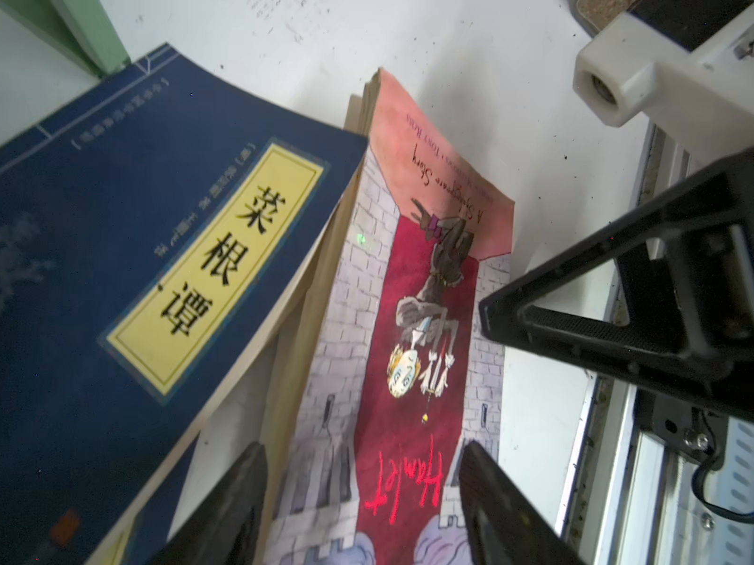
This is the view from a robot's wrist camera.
<question>Please say whether the book at <114, 252> lies to the right of the robot's hand. Yes or no?</question>
<answer>no</answer>
<question>Going 3.1 centimeters along the direction the fingers point: short of the book at <114, 252> still? Yes or no?</question>
<answer>yes</answer>
